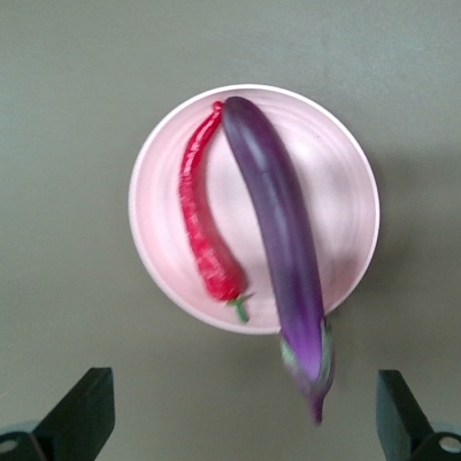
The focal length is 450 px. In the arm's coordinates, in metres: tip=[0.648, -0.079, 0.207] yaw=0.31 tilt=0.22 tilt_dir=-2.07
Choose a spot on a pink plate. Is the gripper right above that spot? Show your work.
Pink plate: at (345, 190)
Spot straight below the gripper: (295, 246)
Gap right in the picture ≈ 0.034 m
Gap up in the picture ≈ 0.032 m
Picture right, in the arm's axes = (cos(yaw), sin(yaw)) = (cos(0.31), sin(0.31)) = (0.952, 0.305)
Picture up, in the arm's axes = (-sin(yaw), cos(yaw)) = (-0.305, 0.952)
Move = gap right · picture right + gap up · picture up = 0.034 · (0.952, 0.305) + 0.032 · (-0.305, 0.952) = (0.023, 0.041) m
Target = tip + move = (0.648, -0.079) + (0.023, 0.041) = (0.671, -0.038) m
Length of the move = √(0.023² + 0.041²) = 0.047 m
Lined up (within 0.02 m)? 0.047 ≥ 0.02, so no
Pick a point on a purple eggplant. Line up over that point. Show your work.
Purple eggplant: at (276, 216)
Spot straight below the gripper: (295, 246)
Gap right in the picture ≈ -0.014 m
Gap up in the picture ≈ 0.020 m
Picture right, in the arm's axes = (cos(yaw), sin(yaw)) = (cos(0.31), sin(0.31)) = (0.952, 0.305)
Picture up, in the arm's axes = (-sin(yaw), cos(yaw)) = (-0.305, 0.952)
Move = gap right · picture right + gap up · picture up = -0.014 · (0.952, 0.305) + 0.020 · (-0.305, 0.952) = (-0.019, 0.015) m
Target = tip + move = (0.648, -0.079) + (-0.019, 0.015) = (0.629, -0.064) m
Length of the move = √((-0.019)² + 0.015²) = 0.024 m
Lined up before moving (within 0.02 m)? 0.024 ≥ 0.02, so no
